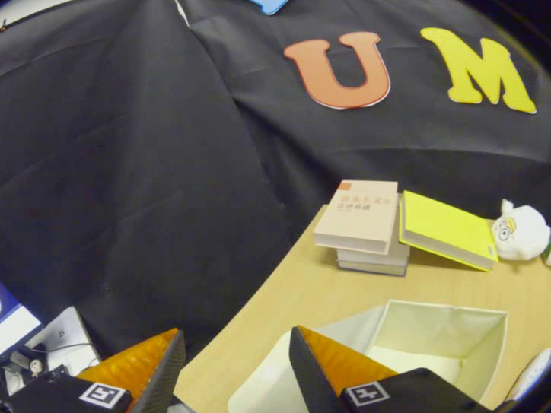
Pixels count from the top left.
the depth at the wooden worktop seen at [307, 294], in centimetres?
approx. 50 cm

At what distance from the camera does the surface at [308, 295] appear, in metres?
approx. 0.50 m

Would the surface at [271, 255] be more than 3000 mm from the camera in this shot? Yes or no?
no

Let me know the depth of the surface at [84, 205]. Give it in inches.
approx. 22 in

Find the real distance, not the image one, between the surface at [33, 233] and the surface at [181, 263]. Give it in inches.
approx. 21 in

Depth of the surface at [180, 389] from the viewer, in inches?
approx. 12 in

